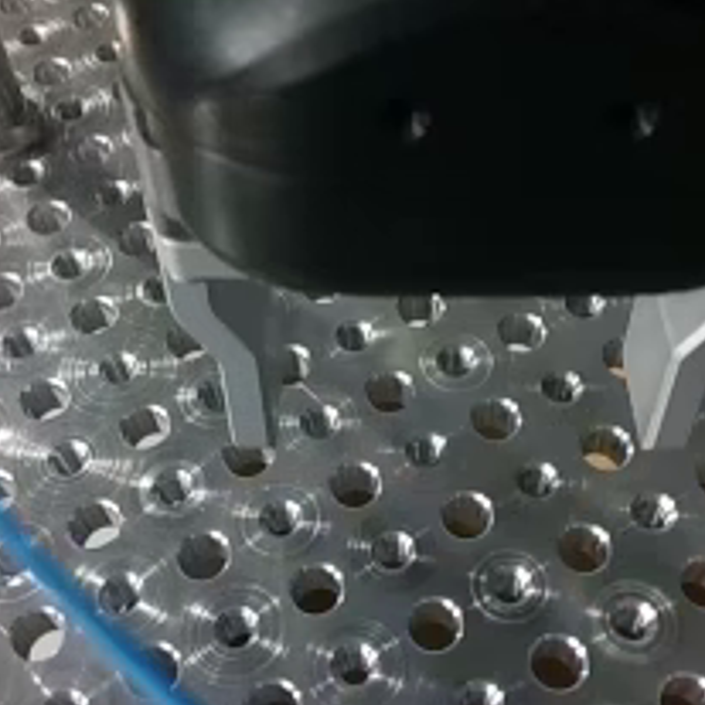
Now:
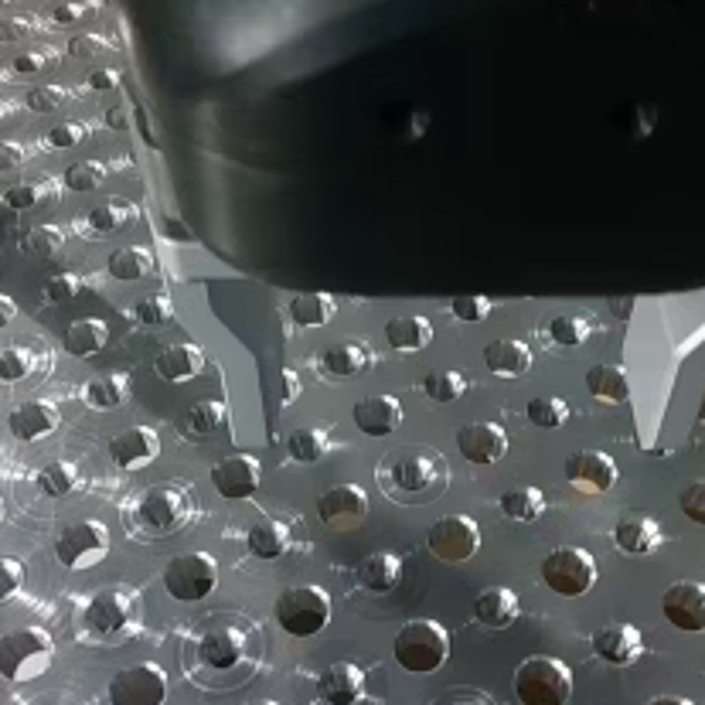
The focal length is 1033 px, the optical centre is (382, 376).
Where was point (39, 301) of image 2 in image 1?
[92, 206]
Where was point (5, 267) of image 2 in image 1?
[57, 177]
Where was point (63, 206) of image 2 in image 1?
[110, 118]
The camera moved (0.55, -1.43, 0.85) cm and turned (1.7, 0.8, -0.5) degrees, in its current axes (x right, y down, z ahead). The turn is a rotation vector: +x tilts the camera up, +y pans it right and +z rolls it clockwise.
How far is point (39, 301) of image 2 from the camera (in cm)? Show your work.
Match in image 1: (92, 206)
Lens distortion: small
Corrected for the turn = (92, 206) rotated by (-1.7, -0.8, 0.5) degrees = (79, 234)
Parallax in y = 234 - 301 = -67 px
Pixels from centre = 234 - 376 = -142 px
Depth = (focal length · move down - pixels from centre · move ahead) / parallax = (1033 · (-1.43) - (-142) · 0.85) / (-67) = (-1477.19 - (-120.7)) / (-67) = -1356.49 / (-67) = 20.2 cm
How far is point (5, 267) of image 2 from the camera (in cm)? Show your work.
Match in image 1: (57, 177)
Lens distortion: small
Corrected for the turn = (57, 177) rotated by (-1.7, -0.8, 0.5) degrees = (44, 205)
Parallax in y = 205 - 267 = -62 px
Pixels from centre = 205 - 376 = -171 px
Depth = (focal length · move down - pixels from centre · move ahead) / parallax = (1033 · (-1.43) - (-171) · 0.85) / (-62) = (-1477.19 - (-145.35)) / (-62) = -1331.84 / (-62) = 21.5 cm
